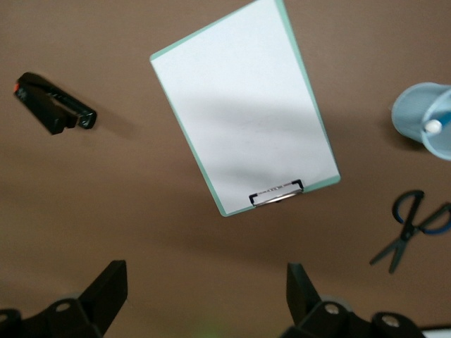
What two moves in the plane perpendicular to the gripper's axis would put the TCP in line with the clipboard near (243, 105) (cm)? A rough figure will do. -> Right by 4 centimetres, up by 13 centimetres
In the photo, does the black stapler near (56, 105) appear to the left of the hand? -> Yes
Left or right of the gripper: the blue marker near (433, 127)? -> Right
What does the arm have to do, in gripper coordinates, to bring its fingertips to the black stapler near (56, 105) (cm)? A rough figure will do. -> Left by 27 centimetres, up by 13 centimetres, forward by 30 centimetres
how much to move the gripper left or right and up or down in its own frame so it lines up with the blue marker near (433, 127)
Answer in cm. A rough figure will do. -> Right by 25 centimetres, up by 9 centimetres
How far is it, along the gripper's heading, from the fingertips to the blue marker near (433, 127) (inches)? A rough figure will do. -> About 6 inches
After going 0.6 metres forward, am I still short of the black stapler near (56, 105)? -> No
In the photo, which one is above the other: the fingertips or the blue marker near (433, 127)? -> The blue marker near (433, 127)
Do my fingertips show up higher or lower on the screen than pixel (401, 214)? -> Lower
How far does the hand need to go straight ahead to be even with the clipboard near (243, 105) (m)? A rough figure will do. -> About 0.30 metres
